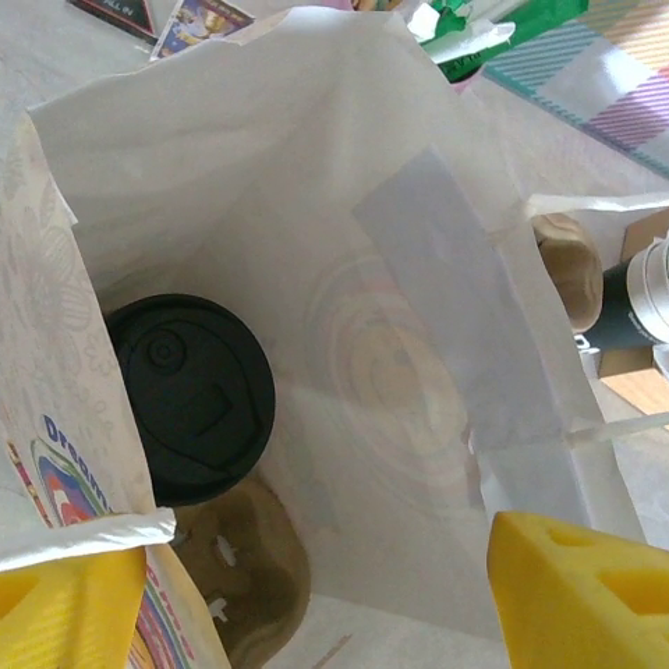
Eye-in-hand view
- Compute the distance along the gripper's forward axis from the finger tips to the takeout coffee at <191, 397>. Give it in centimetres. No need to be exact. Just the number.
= 12
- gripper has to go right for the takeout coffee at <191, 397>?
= no
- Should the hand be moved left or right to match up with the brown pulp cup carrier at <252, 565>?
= left
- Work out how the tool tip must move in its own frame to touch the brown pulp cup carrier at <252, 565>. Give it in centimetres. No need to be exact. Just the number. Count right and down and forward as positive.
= (-4, 20, 17)
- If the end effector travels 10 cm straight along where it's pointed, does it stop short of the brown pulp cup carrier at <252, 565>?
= yes
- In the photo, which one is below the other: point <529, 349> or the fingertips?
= the fingertips
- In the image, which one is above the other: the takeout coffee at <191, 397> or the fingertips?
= the takeout coffee at <191, 397>
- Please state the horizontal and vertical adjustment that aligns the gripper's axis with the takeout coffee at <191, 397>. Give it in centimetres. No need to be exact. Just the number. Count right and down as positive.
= (-5, 5)
